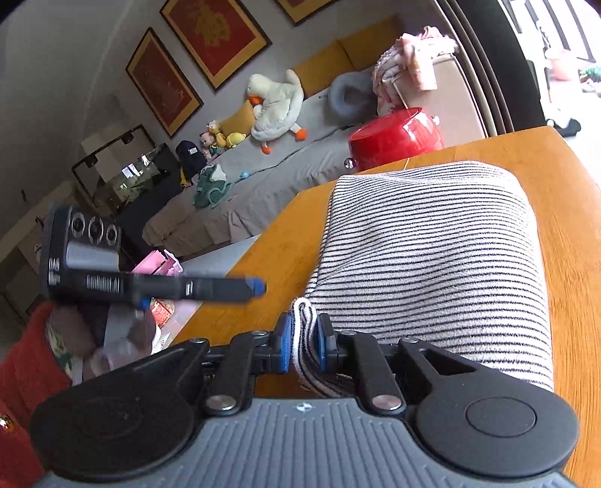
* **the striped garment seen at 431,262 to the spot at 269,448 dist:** 5.1 inches.
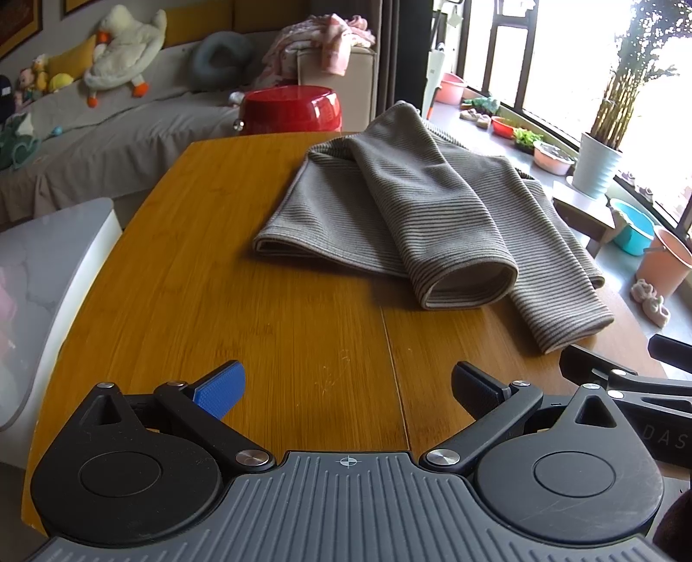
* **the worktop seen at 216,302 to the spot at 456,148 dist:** 14.2 inches.
